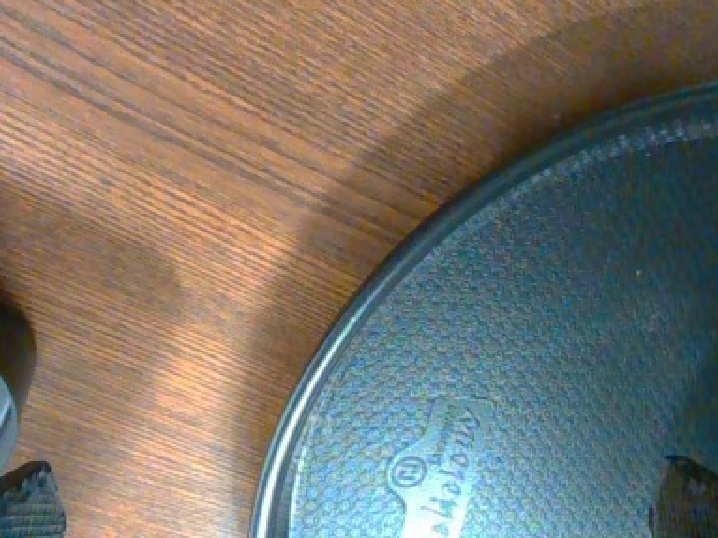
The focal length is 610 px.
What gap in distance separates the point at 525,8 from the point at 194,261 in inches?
5.46

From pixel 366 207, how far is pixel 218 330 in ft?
0.224

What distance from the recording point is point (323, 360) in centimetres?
21.5

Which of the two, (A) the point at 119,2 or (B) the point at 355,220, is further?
(B) the point at 355,220

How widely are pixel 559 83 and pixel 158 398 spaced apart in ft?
0.591

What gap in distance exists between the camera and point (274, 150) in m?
0.201

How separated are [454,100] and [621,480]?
7.09 inches

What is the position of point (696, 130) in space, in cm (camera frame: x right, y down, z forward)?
(12.0, -4.9, 21.6)

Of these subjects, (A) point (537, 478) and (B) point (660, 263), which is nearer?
(B) point (660, 263)

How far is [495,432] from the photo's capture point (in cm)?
24.5

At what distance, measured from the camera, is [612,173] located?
0.721 ft

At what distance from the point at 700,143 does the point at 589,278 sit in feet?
0.206

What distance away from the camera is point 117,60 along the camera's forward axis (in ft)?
0.611

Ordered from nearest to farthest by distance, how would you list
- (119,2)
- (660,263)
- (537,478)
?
1. (119,2)
2. (660,263)
3. (537,478)

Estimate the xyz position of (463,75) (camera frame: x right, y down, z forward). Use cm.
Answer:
(3.5, -6.4, 20.3)

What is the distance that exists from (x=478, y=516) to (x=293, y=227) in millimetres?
148

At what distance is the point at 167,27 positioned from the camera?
186 mm

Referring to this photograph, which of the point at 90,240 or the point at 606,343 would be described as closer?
the point at 90,240

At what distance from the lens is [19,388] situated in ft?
0.611

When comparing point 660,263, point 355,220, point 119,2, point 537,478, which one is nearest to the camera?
point 119,2

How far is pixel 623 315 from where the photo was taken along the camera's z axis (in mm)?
238

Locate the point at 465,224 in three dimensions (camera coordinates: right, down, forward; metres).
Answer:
(0.038, -0.016, 0.215)

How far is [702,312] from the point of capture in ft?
0.799
